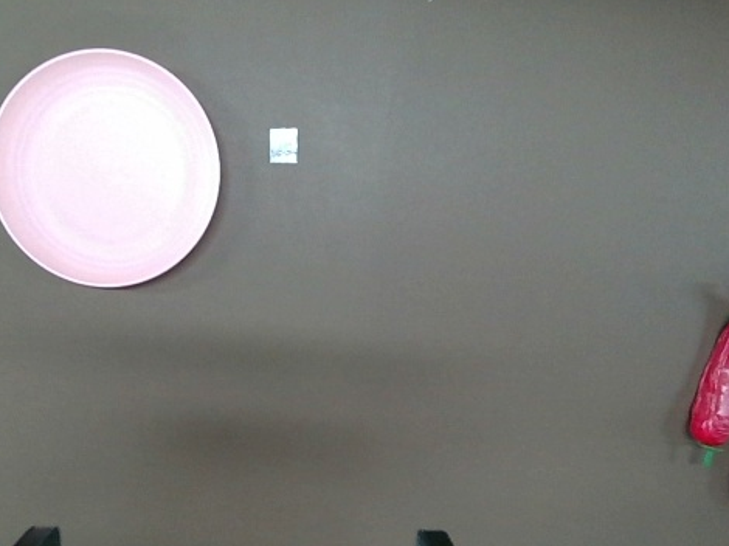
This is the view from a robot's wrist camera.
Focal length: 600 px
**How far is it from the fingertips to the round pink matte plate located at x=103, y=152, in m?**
0.439

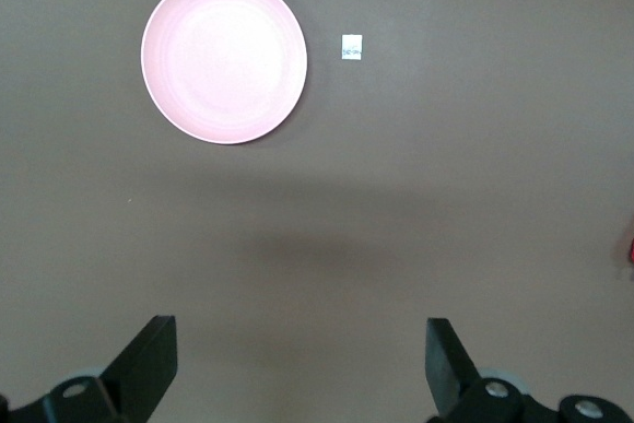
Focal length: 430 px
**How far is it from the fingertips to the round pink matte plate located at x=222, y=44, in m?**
0.431

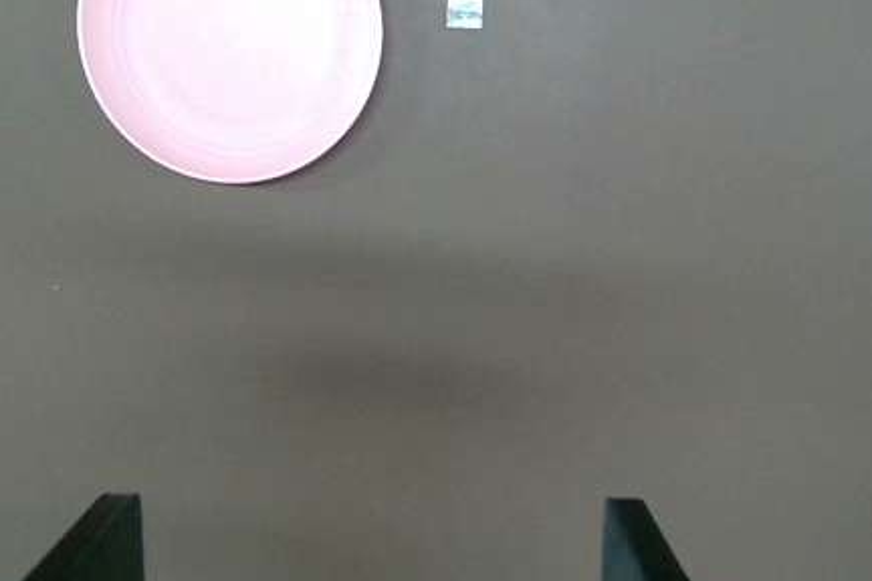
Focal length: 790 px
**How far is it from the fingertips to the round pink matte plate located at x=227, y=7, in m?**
0.429

